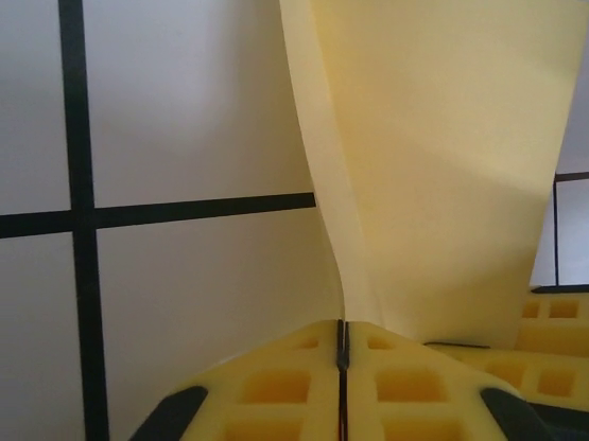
<question>how to center the jaws on the pale-yellow paper located at x=446, y=143? left or right, up or down, how much
Answer in millimetres. A rough figure will do.</question>
<answer>Right by 28 millimeters; up by 32 millimeters</answer>
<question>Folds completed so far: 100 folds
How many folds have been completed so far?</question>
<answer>100 folds</answer>
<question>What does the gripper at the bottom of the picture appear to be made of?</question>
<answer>It appears to be made of plastic.</answer>
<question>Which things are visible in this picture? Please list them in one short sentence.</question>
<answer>A pale-yellow sheet, a yellow gripper and a white surface with dark lines are visible.</answer>
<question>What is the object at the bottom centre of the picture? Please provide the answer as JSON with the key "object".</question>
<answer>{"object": "gripper fingers"}</answer>
